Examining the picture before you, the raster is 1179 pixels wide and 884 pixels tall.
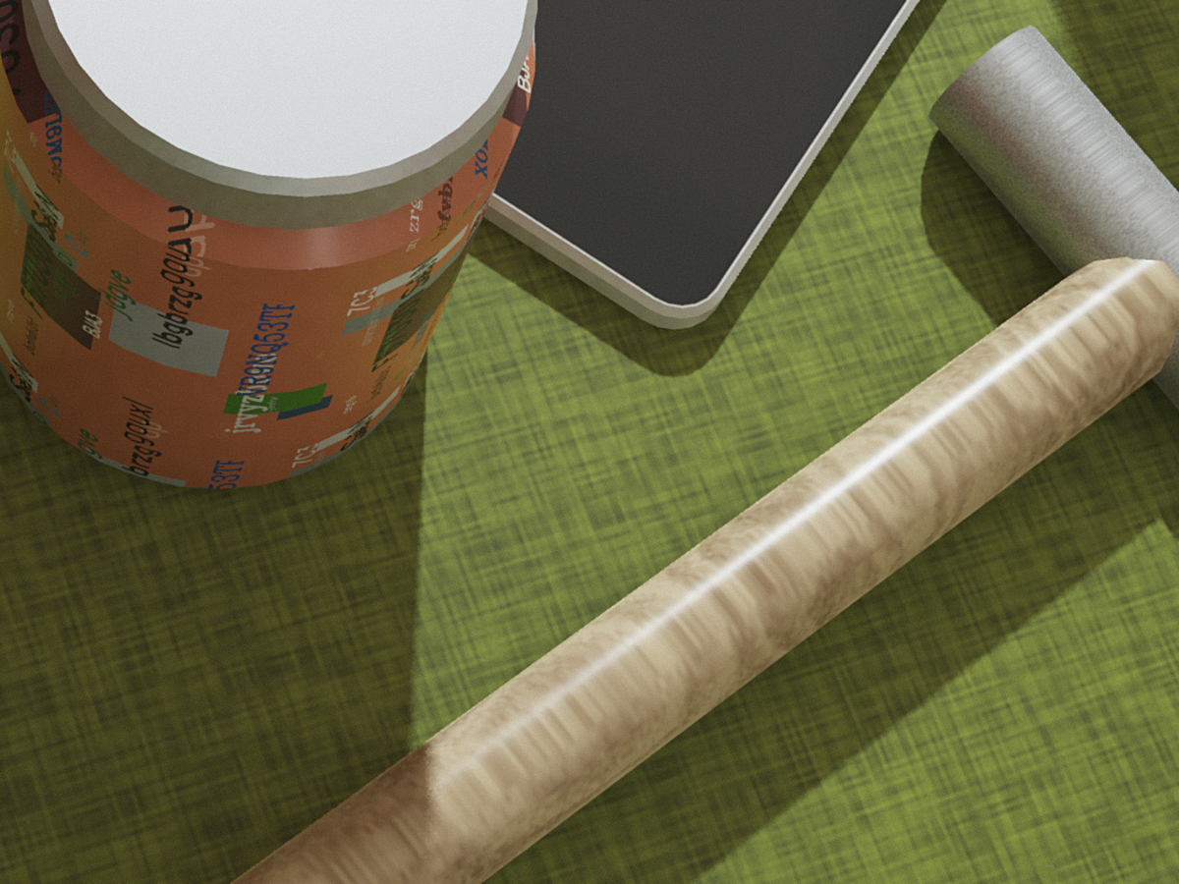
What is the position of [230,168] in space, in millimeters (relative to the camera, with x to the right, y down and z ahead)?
(-52, -40, 457)

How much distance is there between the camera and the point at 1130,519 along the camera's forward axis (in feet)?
1.97

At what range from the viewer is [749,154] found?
604 mm

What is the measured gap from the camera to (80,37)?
1.507 feet

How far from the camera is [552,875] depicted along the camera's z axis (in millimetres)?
549

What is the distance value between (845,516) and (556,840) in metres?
0.08

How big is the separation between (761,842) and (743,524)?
56 mm

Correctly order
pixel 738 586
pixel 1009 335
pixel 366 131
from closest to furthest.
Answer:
1. pixel 366 131
2. pixel 738 586
3. pixel 1009 335

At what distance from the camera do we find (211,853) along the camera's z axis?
0.54m

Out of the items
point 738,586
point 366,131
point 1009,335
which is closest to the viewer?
point 366,131

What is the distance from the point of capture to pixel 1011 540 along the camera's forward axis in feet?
1.95

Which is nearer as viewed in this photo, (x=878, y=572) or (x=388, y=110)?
(x=388, y=110)

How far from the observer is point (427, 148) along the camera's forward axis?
465 millimetres

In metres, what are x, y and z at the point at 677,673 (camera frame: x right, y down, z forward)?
(0.015, 0.040, 0.542)

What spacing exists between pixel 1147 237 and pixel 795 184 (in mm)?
67

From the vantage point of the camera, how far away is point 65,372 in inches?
20.87

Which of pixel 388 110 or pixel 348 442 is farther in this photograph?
pixel 348 442

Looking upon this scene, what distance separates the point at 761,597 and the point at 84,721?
11.9 cm

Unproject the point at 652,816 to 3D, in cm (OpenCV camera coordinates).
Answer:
(1.1, 6.6, 55.8)

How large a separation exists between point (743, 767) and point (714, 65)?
5.44 inches

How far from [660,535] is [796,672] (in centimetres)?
3.5

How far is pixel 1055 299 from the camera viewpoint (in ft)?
1.94
